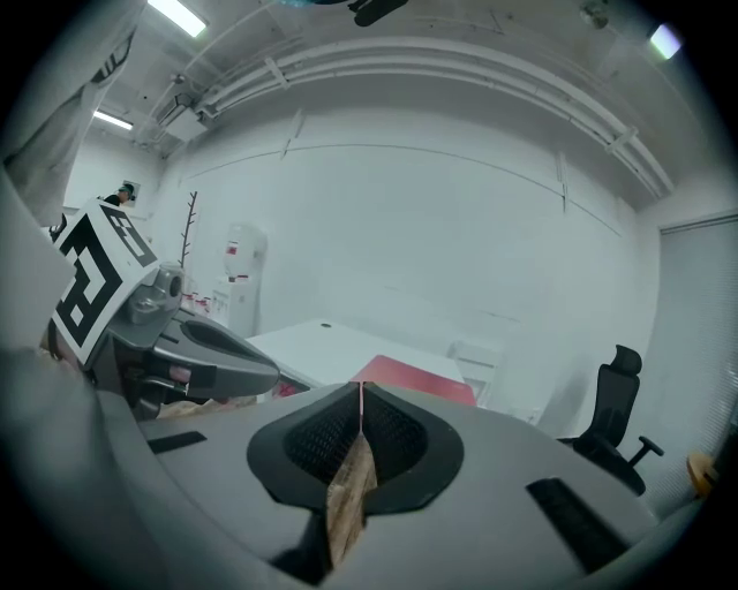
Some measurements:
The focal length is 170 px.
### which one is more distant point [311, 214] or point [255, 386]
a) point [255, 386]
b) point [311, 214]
b) point [311, 214]

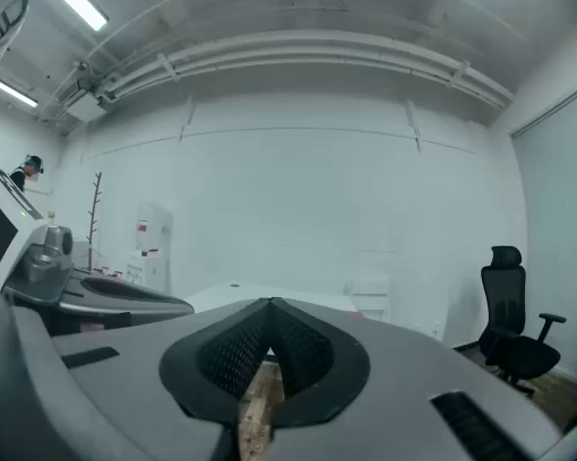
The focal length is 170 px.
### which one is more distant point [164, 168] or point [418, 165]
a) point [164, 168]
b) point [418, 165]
a) point [164, 168]

